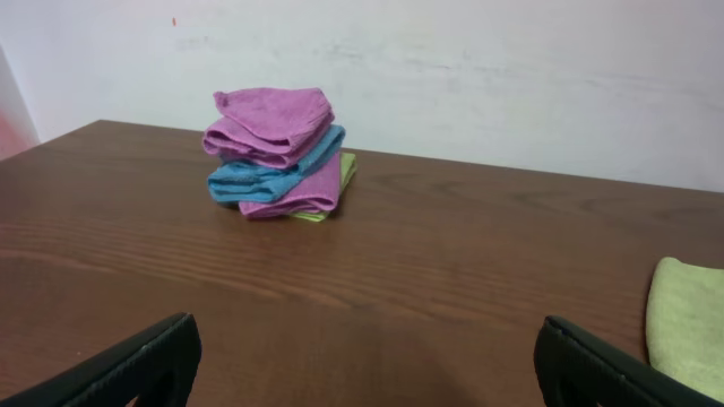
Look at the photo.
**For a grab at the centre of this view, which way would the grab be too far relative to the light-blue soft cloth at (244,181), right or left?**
Right.

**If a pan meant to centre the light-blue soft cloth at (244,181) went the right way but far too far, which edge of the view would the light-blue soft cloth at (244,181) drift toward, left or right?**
Right.

